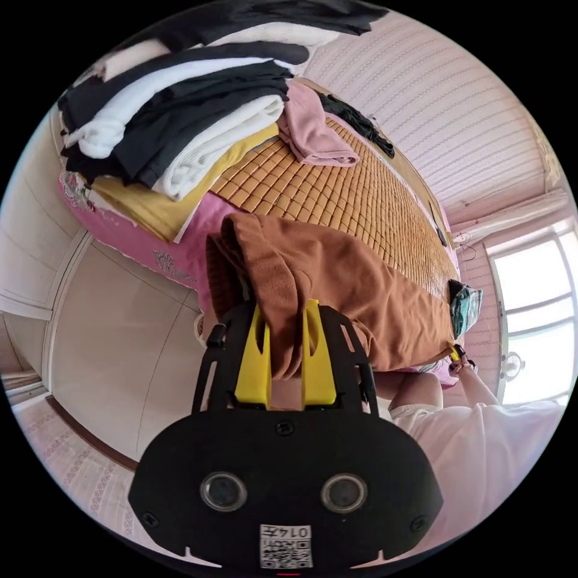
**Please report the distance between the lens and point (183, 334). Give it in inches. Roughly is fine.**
Its depth is about 25 in.

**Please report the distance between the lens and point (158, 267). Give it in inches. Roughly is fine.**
Its depth is about 15 in.

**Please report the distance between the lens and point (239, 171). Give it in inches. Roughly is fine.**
Its depth is about 11 in.

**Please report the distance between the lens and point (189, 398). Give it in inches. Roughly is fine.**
Its depth is about 23 in.

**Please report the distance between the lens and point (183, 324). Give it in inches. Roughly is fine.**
Its depth is about 25 in.

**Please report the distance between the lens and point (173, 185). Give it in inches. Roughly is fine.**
Its depth is about 5 in.

